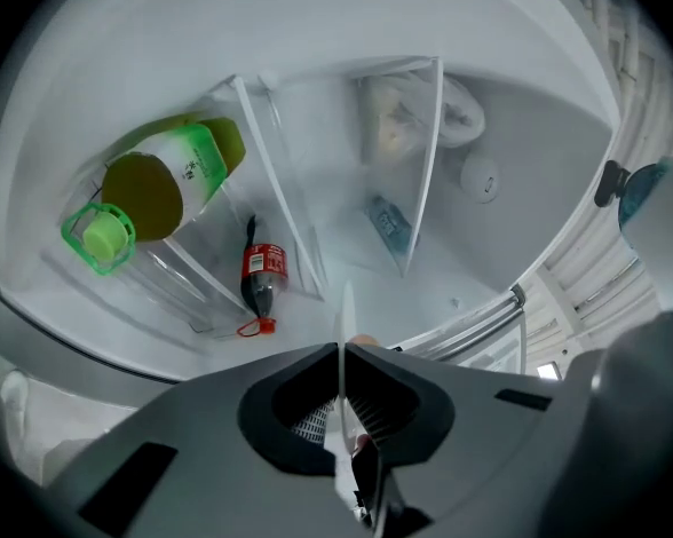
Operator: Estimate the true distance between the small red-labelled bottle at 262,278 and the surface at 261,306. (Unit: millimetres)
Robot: 56 millimetres
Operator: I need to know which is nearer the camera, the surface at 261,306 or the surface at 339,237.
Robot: The surface at 261,306
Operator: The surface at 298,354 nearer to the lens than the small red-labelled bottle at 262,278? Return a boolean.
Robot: True
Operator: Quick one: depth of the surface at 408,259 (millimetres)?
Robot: 356 millimetres
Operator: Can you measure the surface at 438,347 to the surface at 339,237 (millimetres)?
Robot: 390 millimetres
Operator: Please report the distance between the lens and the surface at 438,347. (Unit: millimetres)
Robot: 306 millimetres
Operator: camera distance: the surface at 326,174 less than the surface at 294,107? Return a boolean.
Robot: False
